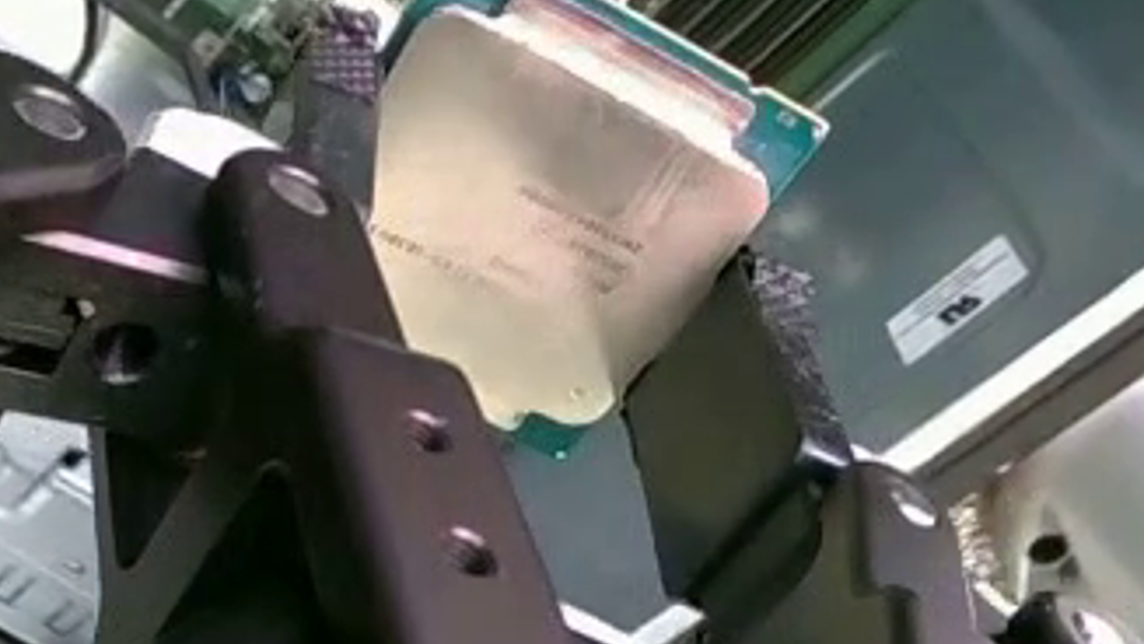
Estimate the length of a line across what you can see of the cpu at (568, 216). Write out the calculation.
Physical span ≈ 4.2 cm
Opposite edges: (375, 97), (700, 297)
Apparent span = √((700 − 375)² + (297 − 97)²) = 382 px
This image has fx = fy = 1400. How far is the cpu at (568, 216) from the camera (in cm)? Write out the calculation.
Depth = focal length × physical span / apparent span = 1400 × 4.2 / 382 = 15.4 cm
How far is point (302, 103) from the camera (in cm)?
13.1
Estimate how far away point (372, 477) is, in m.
0.08
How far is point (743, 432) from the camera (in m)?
0.14
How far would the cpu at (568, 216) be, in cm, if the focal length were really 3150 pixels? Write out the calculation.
Depth = focal length × physical span / apparent span = 3150 × 4.2 / 382 = 34.6 cm
